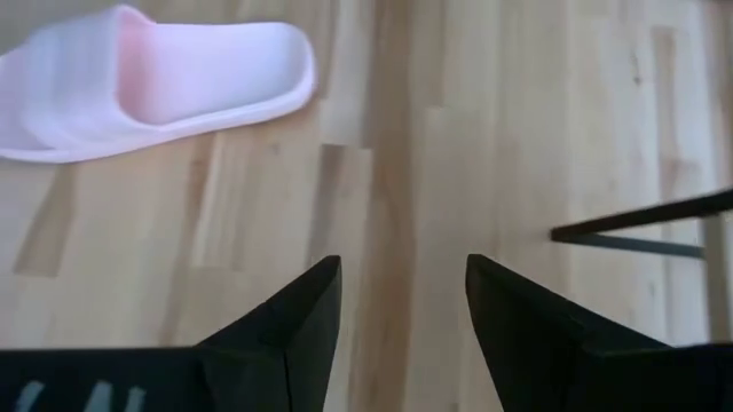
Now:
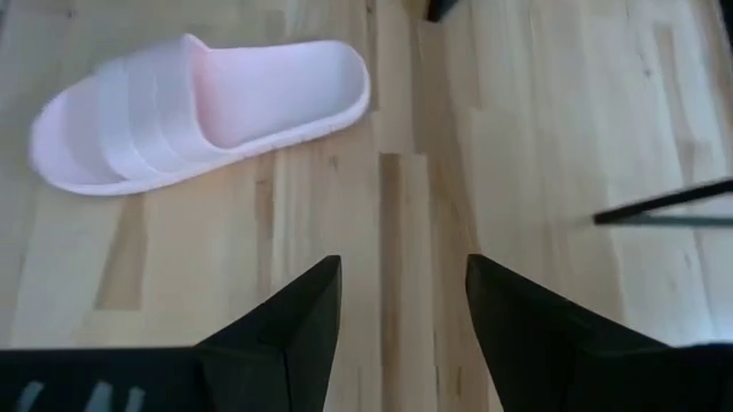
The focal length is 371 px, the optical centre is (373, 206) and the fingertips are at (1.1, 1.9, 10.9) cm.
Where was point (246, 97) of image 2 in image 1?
[186, 75]
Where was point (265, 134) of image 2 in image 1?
[200, 113]
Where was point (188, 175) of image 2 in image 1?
[122, 149]
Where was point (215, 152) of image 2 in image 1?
[144, 129]
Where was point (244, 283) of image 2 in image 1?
[164, 265]
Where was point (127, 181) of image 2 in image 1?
[54, 149]
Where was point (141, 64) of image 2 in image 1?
[71, 35]
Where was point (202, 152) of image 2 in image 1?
[126, 127]
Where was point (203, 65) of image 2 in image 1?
[141, 39]
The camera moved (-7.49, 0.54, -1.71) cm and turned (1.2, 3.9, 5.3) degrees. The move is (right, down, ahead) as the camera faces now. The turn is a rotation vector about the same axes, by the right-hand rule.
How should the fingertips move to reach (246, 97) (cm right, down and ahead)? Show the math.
In image 1: (186, 75)
Lens distortion: small
Corrected for the turn = (186, 75) rotated by (-1.2, -3.9, -5.3) degrees = (143, 98)
Parallax in x = 143 - 246 = -103 px
Pixels from centre = 143 - 373 = -230 px
Depth = (focal length * move right - pixels from centre * move ahead) / parallax = (371 * (-7.49) - (-230) * (-1.71)) / (-103) = (-2778.79 - 393.3) / (-103) = -3172.09 / (-103) = 30.8 cm
Right of the camera = (x - centre x) * depth / focal length = (246 - 373) * 30.8 / 371 = -10.5 cm
Down from the camera = (y - centre y) * depth / focal length = (97 - 206) * 30.8 / 371 = -9.0 cm
From the fingertips = (right, down, depth) - fingertips = (-10.5, -9.0, 30.8) - (1.1, 1.9, 10.9) = (-11.6, -10.9, 19.9) cm
Between the fingers? no
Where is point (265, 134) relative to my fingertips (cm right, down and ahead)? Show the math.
In image 1: (200, 113)
Lens distortion: small
Corrected for the turn = (200, 113) rotated by (-1.2, -3.9, -5.3) degrees = (161, 136)
Parallax in x = 161 - 265 = -104 px
Pixels from centre = 161 - 373 = -212 px
Depth = (focal length * move right - pixels from centre * move ahead) / parallax = (371 * (-7.49) - (-212) * (-1.71)) / (-104) = (-2778.79 - 362.52) / (-104) = -3141.31 / (-104) = 30.2 cm
Right of the camera = (x - centre x) * depth / focal length = (265 - 373) * 30.2 / 371 = -8.8 cm
Down from the camera = (y - centre y) * depth / focal length = (134 - 206) * 30.2 / 371 = -5.9 cm
From the fingertips = (right, down, depth) - fingertips = (-8.8, -5.9, 30.2) - (1.1, 1.9, 10.9) = (-9.9, -7.8, 19.3) cm
Between the fingers? no
